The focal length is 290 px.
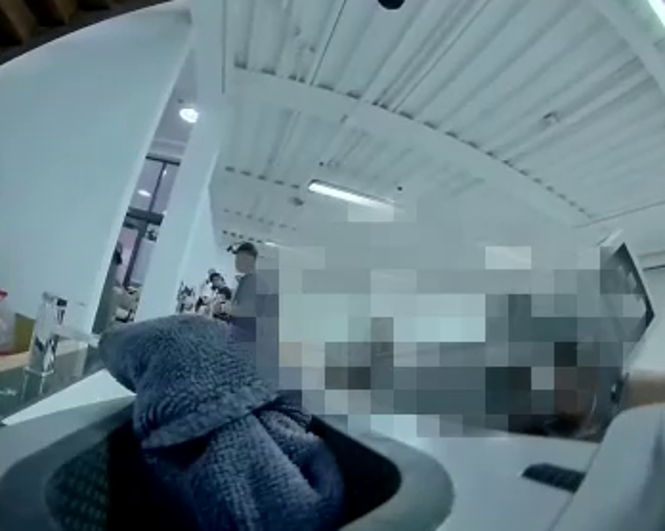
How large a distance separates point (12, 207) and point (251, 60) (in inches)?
76.39

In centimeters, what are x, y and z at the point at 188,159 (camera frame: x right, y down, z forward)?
(-108.9, -86.0, 198.7)

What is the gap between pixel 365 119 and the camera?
2.28 metres

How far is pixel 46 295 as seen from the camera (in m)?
0.37

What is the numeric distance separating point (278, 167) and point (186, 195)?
178.2 cm

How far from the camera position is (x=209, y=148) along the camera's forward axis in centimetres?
206.1

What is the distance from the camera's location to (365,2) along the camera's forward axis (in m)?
1.43

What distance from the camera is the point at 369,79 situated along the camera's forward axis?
6.735 feet

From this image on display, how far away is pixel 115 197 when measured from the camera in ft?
3.37

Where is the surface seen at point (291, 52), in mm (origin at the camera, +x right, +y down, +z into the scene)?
(-189, -1531, 1811)

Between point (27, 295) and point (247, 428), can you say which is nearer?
point (247, 428)

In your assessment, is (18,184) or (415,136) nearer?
(18,184)

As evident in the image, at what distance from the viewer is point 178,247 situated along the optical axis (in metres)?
1.87

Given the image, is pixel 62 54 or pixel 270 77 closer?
pixel 62 54

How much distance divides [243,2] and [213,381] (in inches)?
85.37

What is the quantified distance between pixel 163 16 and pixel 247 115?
4.429ft

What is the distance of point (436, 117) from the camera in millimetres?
2382
